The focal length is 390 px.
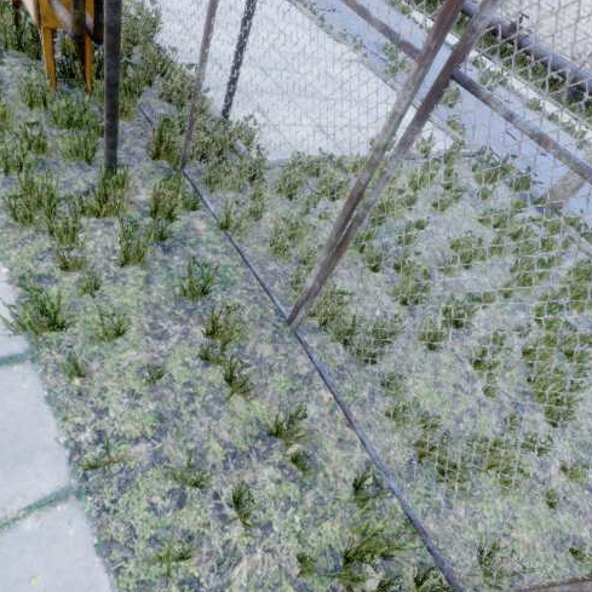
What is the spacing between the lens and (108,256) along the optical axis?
3525 millimetres

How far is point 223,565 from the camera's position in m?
2.37

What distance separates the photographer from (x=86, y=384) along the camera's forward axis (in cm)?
276

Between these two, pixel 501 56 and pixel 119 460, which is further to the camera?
pixel 501 56

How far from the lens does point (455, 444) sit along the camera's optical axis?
11.7 feet

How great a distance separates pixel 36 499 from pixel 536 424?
4458 mm

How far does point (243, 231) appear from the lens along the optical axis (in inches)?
165

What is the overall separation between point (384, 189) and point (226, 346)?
5.64ft

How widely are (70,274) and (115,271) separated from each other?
344 mm

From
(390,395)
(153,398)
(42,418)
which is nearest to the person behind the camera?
(42,418)

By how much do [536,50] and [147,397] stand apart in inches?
959

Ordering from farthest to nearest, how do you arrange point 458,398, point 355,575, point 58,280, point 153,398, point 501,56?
point 501,56 → point 458,398 → point 58,280 → point 153,398 → point 355,575

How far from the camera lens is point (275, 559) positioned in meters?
2.48

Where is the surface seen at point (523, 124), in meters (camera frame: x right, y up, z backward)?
(1.07, 0.81, -1.82)

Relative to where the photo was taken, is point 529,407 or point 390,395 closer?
point 390,395

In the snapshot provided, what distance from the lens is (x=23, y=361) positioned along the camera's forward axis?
271 centimetres

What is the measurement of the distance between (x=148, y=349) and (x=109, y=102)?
2.23 meters

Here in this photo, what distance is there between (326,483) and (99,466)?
1.57 meters

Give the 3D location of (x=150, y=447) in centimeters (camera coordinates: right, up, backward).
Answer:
(-99, -103, -264)

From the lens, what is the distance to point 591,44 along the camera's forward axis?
20720 millimetres

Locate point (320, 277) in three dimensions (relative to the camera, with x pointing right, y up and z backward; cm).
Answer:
(20, 15, -321)

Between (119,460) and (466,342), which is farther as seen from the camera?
(466,342)

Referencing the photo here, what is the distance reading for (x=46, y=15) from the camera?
4.15 metres
